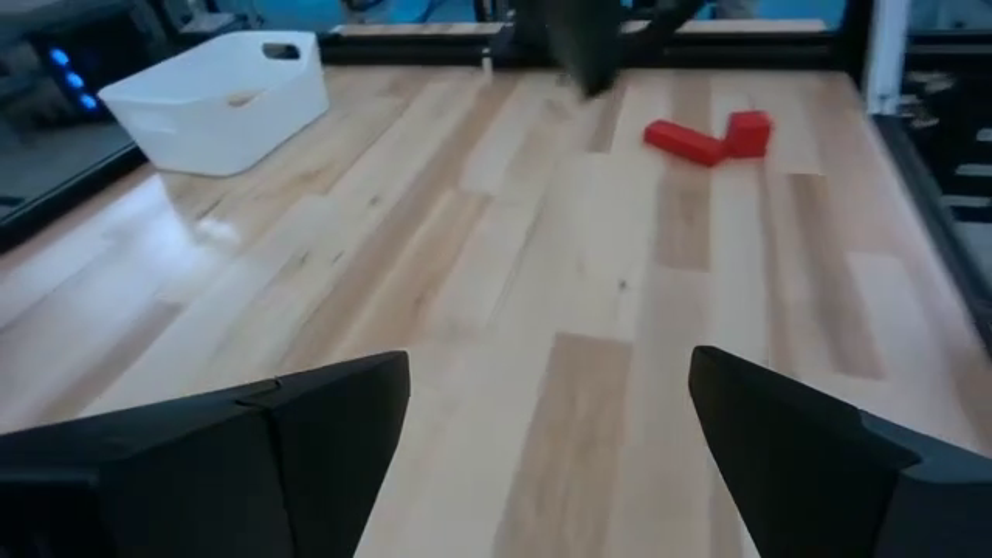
Measuring sideways from the block @ <670, 137>, which edge of the frame, left or right, could a ruler reach only in the longest distance?

Left.

Pushing it away from the image centre, which direction does the block @ <670, 137> go: right or left?

Right.

Would you disagree or agree with calling it a mistake to say the red cube @ <749, 126> is left of the gripper from the camera's view?

Agree.

